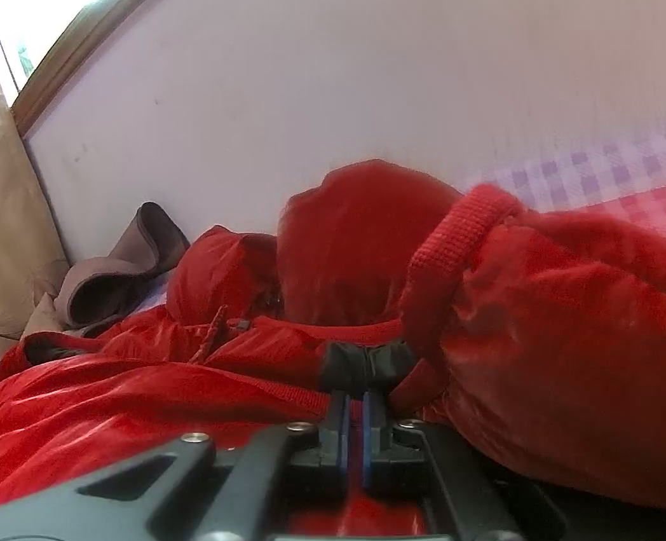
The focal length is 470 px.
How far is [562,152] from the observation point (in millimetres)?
345

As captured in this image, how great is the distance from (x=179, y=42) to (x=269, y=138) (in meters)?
0.16

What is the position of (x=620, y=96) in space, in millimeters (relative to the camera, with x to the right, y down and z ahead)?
(214, -135, 298)

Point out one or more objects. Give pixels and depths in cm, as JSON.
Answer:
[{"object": "red jacket", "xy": [589, 325], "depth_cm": 5.8}, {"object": "wall", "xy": [430, 58], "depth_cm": 36.5}]

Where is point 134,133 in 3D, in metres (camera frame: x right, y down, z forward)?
(-0.265, -0.183, 0.583)

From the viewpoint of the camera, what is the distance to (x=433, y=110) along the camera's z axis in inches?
15.21

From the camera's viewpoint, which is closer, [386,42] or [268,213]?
[386,42]

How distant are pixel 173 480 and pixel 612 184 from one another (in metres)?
0.34

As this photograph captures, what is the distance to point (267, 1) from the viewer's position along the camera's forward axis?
0.41m

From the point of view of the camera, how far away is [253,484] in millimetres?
69

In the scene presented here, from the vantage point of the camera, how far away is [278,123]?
1.542ft

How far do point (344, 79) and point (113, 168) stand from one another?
40.1 cm

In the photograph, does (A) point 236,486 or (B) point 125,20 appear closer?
(A) point 236,486

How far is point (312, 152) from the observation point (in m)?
0.47

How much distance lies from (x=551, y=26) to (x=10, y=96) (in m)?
0.88

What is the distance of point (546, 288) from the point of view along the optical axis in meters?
0.06

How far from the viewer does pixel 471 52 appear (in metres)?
0.34

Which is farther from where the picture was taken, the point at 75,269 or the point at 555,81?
the point at 75,269
